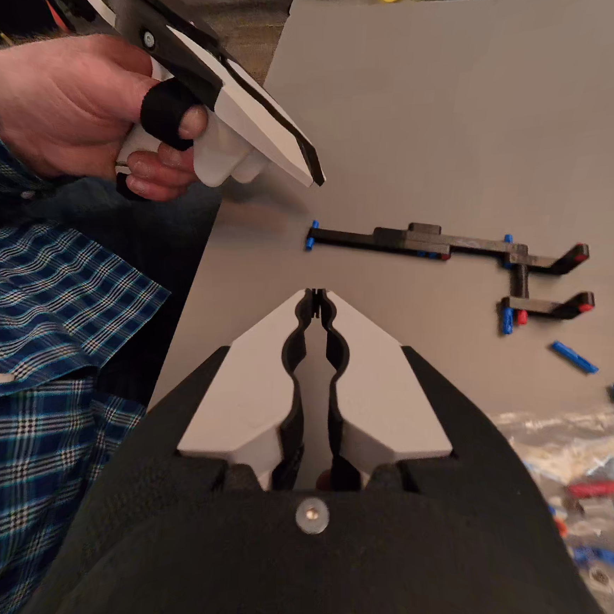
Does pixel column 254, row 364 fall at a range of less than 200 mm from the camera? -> Yep.
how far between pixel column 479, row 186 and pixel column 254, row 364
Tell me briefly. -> 230 mm
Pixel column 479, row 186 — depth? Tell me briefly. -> 221 mm or so.
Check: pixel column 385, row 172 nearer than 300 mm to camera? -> Yep.
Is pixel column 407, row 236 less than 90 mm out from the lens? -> Nope.
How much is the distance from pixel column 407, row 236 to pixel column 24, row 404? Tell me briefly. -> About 248 mm, straight-line.
